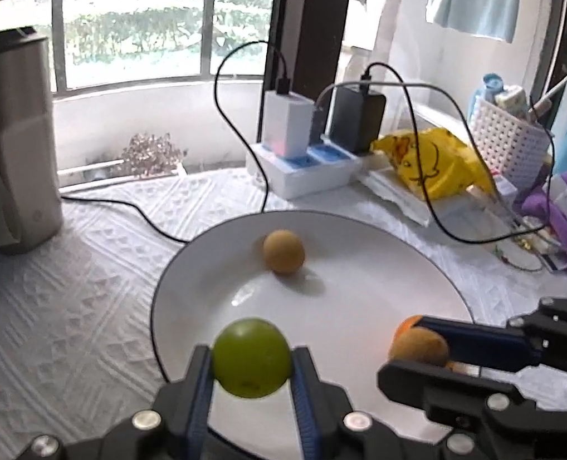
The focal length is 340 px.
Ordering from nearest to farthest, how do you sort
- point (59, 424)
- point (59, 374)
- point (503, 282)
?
point (59, 424)
point (59, 374)
point (503, 282)

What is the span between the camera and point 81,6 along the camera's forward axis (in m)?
1.157

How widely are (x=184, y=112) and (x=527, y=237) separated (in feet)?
5.338

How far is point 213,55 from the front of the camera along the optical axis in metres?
1.666

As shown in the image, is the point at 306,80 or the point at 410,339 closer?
the point at 410,339

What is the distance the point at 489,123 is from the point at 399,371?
39.9 cm

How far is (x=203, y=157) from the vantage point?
174.7 cm

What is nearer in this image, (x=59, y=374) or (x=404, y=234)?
(x=59, y=374)

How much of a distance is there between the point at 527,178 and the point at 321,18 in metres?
0.330

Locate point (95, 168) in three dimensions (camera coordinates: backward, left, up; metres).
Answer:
(-1.517, 0.933, 0.335)

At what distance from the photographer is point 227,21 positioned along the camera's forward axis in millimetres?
1584

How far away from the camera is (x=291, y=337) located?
0.582ft

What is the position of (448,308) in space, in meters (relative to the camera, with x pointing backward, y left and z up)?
(-0.186, -0.101, -0.044)

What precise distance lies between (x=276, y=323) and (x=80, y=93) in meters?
1.729

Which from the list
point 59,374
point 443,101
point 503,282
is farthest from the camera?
point 443,101

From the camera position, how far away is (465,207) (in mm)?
325

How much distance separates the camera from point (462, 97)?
1.900 m

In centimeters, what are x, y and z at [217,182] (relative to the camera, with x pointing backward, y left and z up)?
(-31.5, 6.1, 4.5)

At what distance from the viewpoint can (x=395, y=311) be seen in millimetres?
204

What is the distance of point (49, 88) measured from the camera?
7.04 inches

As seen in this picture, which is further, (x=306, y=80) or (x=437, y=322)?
(x=306, y=80)

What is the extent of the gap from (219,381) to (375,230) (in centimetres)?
16.2

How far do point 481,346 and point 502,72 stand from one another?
66.63 inches
